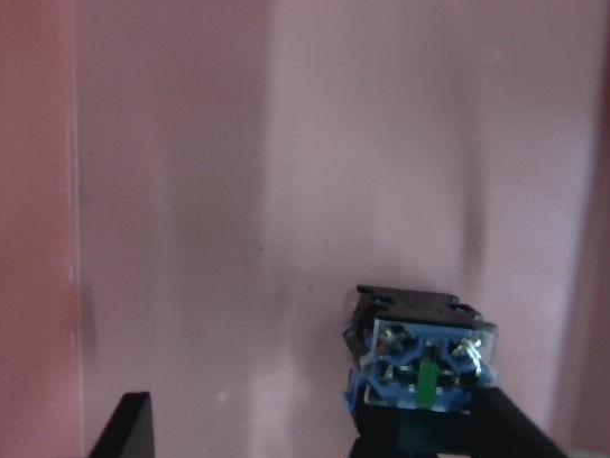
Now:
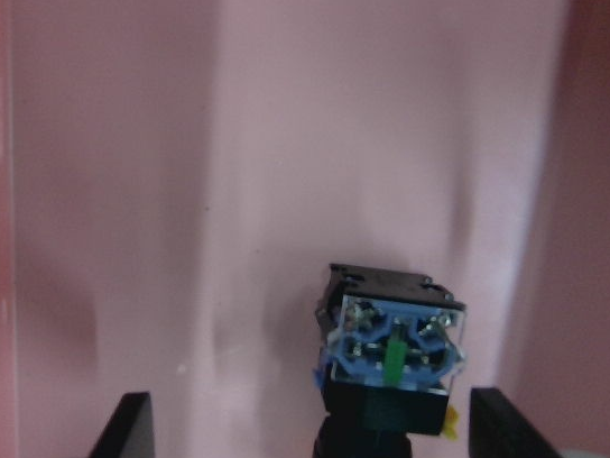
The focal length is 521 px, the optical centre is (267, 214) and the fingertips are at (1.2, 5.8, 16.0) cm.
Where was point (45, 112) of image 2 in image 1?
[108, 164]
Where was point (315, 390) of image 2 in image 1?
[345, 411]
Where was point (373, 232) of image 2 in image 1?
[400, 254]
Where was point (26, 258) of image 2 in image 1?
[92, 298]
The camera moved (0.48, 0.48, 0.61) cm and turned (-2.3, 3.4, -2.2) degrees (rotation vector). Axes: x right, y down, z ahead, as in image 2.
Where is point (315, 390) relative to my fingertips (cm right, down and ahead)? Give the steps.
Same point in image 1: (345, 411)
Lens distortion: small
With the camera's turn undone = (345, 411) rotated by (2.3, -3.4, 2.2) degrees = (306, 388)
Shift in x = 306 - 315 = -9 px, too small to triangulate
Depth: about 17.1 cm
Right of the camera = (x - centre x) * depth / focal length = (315 - 267) * 17.1 / 521 = 1.6 cm
Down from the camera = (y - centre y) * depth / focal length = (390 - 214) * 17.1 / 521 = 5.8 cm
Offset = (right, down, depth) - fingertips = (1.6, 5.8, 17.1) - (1.2, 5.8, 16.0) = (0.4, 0.0, 1.1) cm
Is that point where the fingertips would close? maybe
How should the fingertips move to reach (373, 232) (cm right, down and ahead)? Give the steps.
Same point in image 1: (400, 254)
Lens distortion: small
With the camera's turn undone = (400, 254) rotated by (2.3, -3.4, 2.2) degrees = (366, 237)
Shift in x = 366 - 373 = -7 px, too small to triangulate
Depth: about 16.0 cm
Right of the camera = (x - centre x) * depth / focal length = (373 - 267) * 16.0 / 521 = 3.3 cm
Down from the camera = (y - centre y) * depth / focal length = (232 - 214) * 16.0 / 521 = 0.6 cm
Offset = (right, down, depth) - fingertips = (3.3, 0.6, 16.0) - (1.2, 5.8, 16.0) = (2.1, -5.2, 0.0) cm
Is that point where the fingertips would close? no
